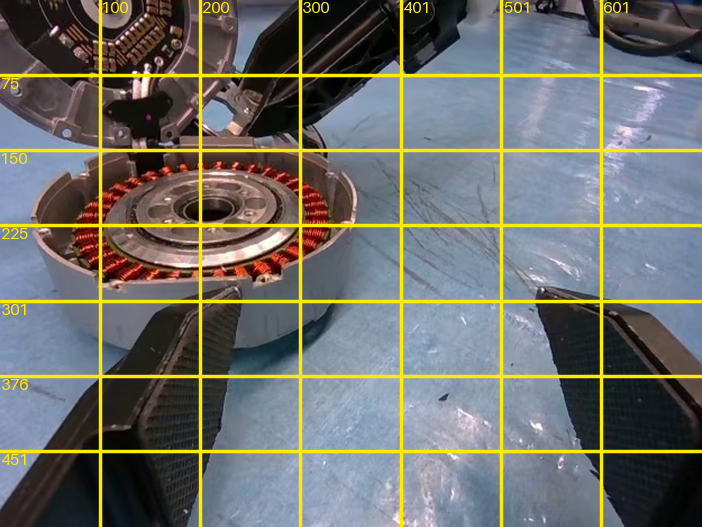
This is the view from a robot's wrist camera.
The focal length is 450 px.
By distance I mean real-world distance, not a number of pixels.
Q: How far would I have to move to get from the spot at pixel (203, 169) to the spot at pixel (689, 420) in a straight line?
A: 6 inches.
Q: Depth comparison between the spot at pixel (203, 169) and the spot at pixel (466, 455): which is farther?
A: The spot at pixel (203, 169).
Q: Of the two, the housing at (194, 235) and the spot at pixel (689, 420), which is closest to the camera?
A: The spot at pixel (689, 420).
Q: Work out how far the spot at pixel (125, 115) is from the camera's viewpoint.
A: 6 inches.
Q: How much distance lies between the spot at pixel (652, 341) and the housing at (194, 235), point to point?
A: 4 inches.
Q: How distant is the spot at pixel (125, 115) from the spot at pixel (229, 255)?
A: 3 inches.
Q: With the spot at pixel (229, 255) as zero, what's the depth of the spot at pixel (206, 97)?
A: 2 inches.
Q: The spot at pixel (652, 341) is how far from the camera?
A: 3 inches.
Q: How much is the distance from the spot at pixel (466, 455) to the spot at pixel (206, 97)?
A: 6 inches.
